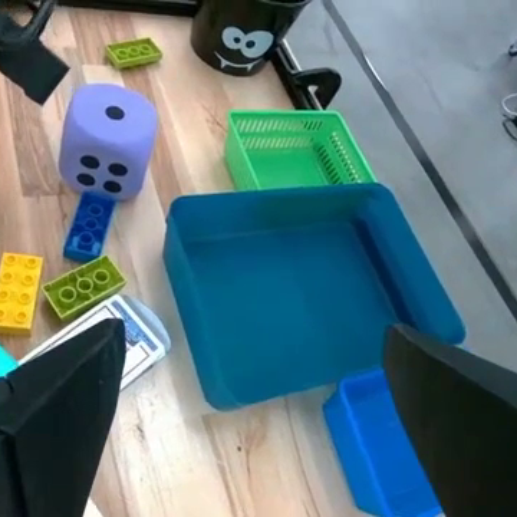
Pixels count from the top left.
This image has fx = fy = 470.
Question: Counting sideways only, which of the black cup located at column 247, row 30 or the purple die located at column 106, row 132 sits farther from the right side of the frame?
Answer: the purple die

Question: Would swinging the camera right bring the purple die located at column 106, row 132 closer to the middle of the image?
Answer: no

